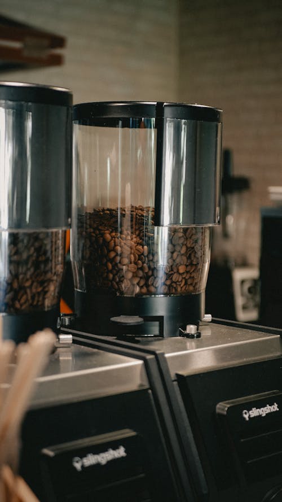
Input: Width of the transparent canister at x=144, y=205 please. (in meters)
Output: 0.17 meters or so.
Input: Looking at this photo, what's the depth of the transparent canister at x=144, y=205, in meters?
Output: It's 1.24 meters away.
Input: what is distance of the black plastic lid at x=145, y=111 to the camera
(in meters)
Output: It's roughly 1.20 meters from the lens.
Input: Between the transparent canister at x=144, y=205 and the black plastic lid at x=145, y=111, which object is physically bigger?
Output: The transparent canister wins.
